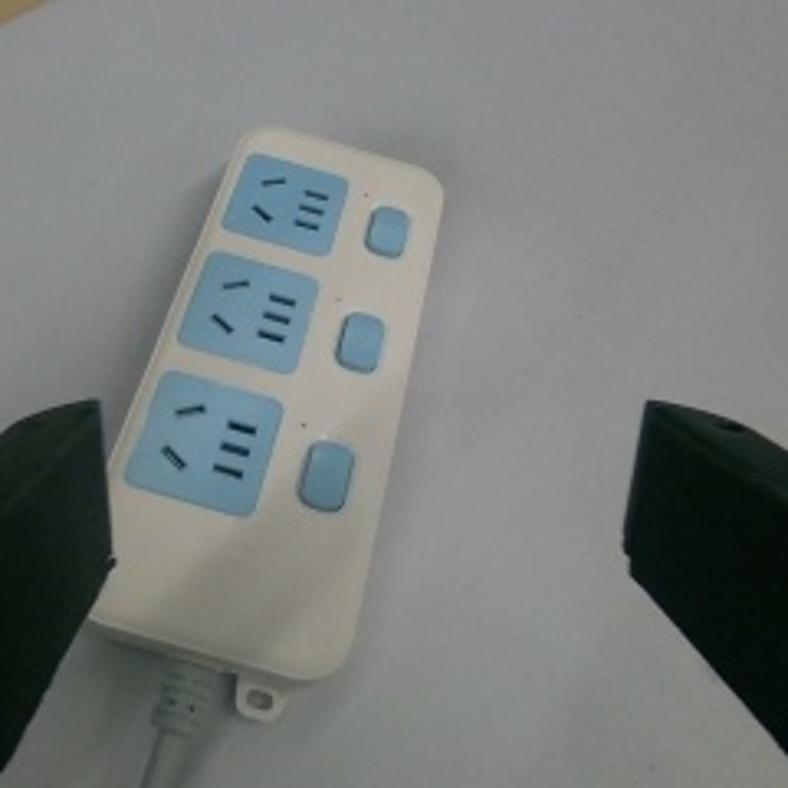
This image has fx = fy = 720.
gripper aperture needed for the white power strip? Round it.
A gripper closing on the white power strip needs an opening of about 7cm.
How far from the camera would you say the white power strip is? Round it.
Relative to the camera, the white power strip sits at a depth of 19cm.
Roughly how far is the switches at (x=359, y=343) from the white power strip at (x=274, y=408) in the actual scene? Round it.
A string stretched from the switches to the white power strip would measure 3cm.
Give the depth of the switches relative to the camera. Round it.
Looking through the camera, the switches are about 20cm away.
